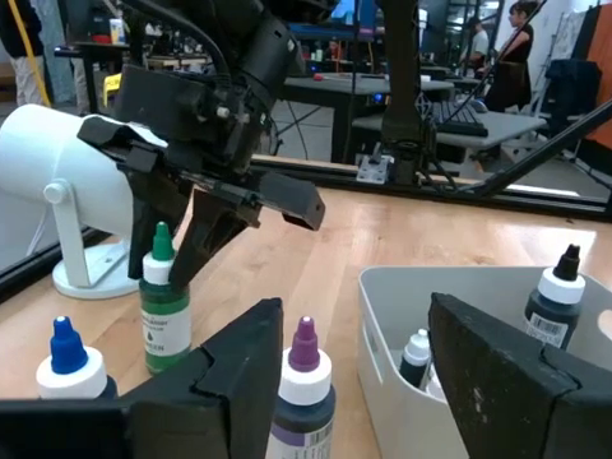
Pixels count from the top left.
**With image x growing to the right, if the target is the blue-capped bottle at (72, 374) and the gripper is at the purple-capped bottle at (306, 395), is the error (target x minus gripper x) positive or negative?**
Negative.

**Suppose the picture is spun 180°: on which side of the blue-capped bottle at (72, 374) does the purple-capped bottle at (306, 395) land, left or right?**
Left.

